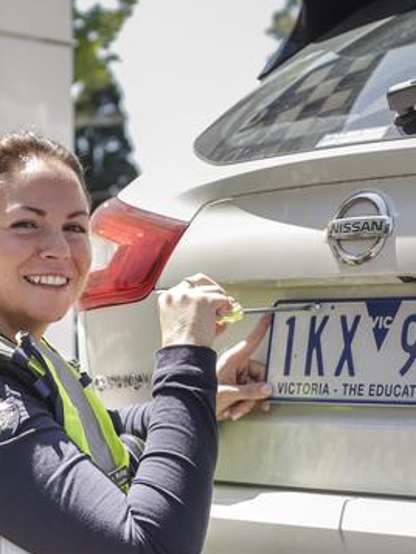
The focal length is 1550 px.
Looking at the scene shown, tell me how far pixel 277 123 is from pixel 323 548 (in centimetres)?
86

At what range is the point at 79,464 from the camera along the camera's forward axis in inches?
92.0

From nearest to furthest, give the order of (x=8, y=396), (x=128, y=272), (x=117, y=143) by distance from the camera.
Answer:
(x=8, y=396) → (x=128, y=272) → (x=117, y=143)

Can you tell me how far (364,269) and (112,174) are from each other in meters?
52.1

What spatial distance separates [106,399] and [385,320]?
2.33ft

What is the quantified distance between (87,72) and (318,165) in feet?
39.5

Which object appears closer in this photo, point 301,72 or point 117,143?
point 301,72

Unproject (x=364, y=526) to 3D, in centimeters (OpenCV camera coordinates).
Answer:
(24, 38, 238)

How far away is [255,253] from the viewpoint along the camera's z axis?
2.67 meters

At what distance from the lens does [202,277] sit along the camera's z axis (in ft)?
8.50

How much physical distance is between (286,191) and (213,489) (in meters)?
0.52

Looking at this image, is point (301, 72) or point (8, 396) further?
point (301, 72)

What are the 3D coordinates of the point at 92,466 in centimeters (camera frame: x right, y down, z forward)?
(-18, 29, 236)

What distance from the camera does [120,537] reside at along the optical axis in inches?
89.6

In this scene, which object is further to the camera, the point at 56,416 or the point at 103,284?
the point at 103,284

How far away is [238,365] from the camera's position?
2.68m

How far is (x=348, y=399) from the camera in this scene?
2.53m

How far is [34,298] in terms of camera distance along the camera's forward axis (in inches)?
102

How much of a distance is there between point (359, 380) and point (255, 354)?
0.79 ft

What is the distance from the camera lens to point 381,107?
2.68 m

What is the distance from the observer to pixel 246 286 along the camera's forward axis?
2697 millimetres

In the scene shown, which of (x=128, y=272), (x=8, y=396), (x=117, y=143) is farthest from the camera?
(x=117, y=143)

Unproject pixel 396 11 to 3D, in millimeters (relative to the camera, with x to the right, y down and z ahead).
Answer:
(365, -513, 3107)
